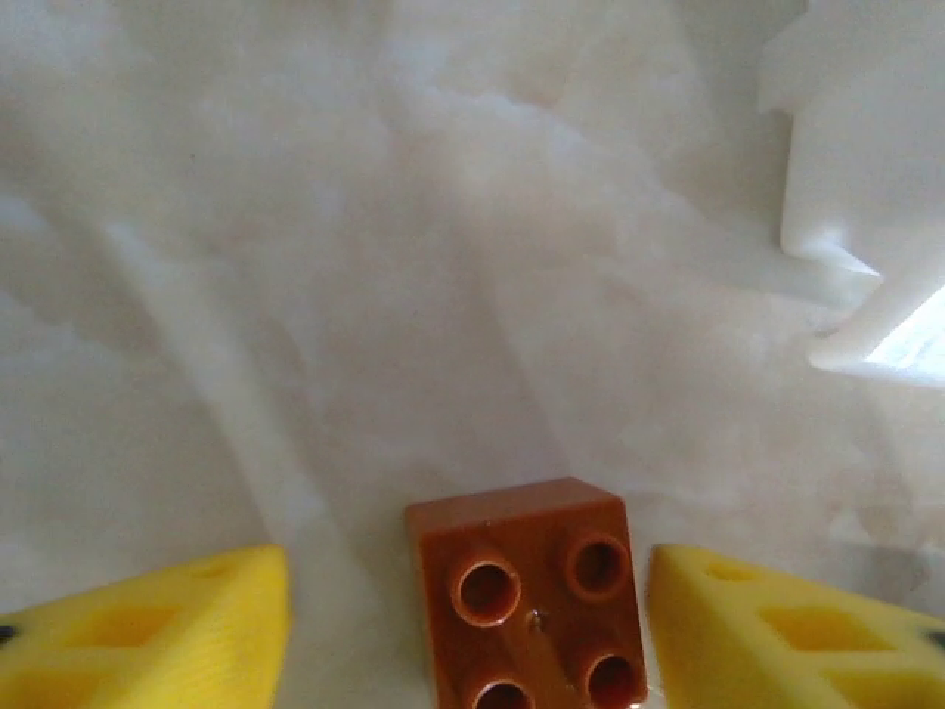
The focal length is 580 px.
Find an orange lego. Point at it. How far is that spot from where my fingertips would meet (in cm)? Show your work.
Where the fingertips would meet: at (467, 571), depth ~ 9.4 cm
Orange lego: at (523, 567), depth ~ 8.3 cm
Ahead = object depth - fingertip depth = 8.3 - 9.4 = -1.1 cm
Right of the fingertips ~ 0.8 cm
Down from the fingertips ~ -0.4 cm
Straight-line distance = sqrt(ahead**2 + right**2 + down**2) = sqrt((-1.1)**2 + 0.8**2 + (-0.4)**2) = 1.4 cm
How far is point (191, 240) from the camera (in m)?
0.094
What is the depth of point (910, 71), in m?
0.079
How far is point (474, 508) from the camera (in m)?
0.091
